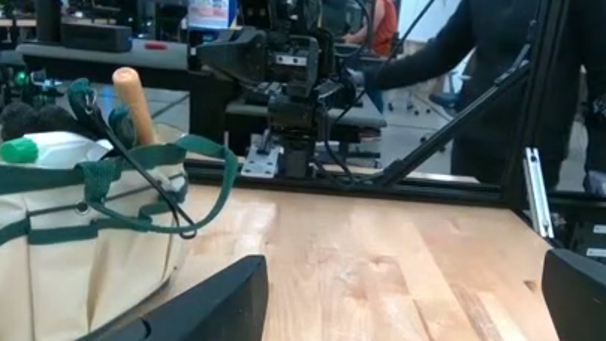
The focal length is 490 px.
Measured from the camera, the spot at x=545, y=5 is 679mm away.
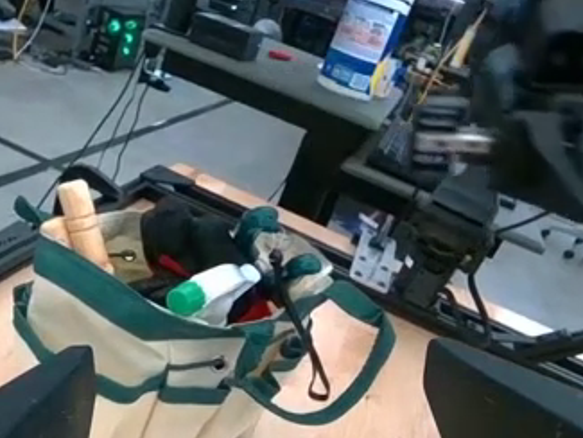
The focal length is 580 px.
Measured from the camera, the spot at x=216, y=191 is 824mm away.
